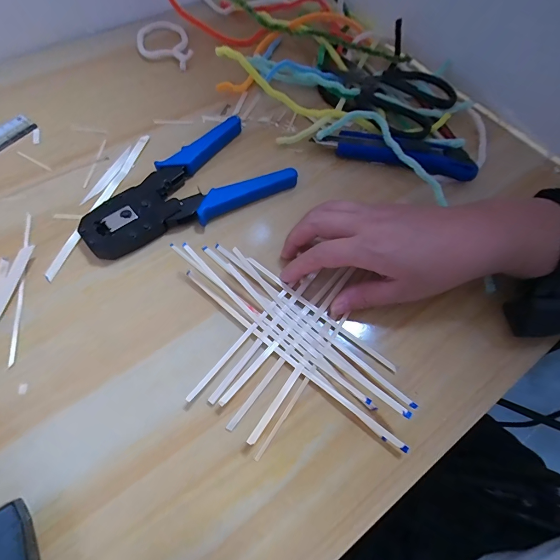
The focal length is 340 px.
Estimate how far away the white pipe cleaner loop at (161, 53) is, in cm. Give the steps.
Edges: (136, 34), (193, 52)
Actual size parallel to the image plane: about 7.4 cm
Size in pixels = sqrt((193 - 136)^2 + (52 - 34)^2) = 60 px
Depth = focal length * actual size / size in pixels = 340 * 7.4 / 60 = 41.9 cm
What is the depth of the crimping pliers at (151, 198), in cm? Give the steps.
Edges: (92, 253), (291, 167)
Actual size parallel to the image plane: about 20.9 cm
Size in pixels = sqrt((291 - 92)^2 + (253 - 167)^2) = 217 px
Depth = focal length * actual size / size in pixels = 340 * 20.9 / 217 = 32.7 cm
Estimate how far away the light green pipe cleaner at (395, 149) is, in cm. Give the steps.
Edges: (317, 132), (447, 203)
Actual size parallel to the image plane: about 15.0 cm
Size in pixels = sqrt((447 - 317)^2 + (203 - 132)^2) = 148 px
Depth = focal length * actual size / size in pixels = 340 * 15.0 / 148 = 34.5 cm
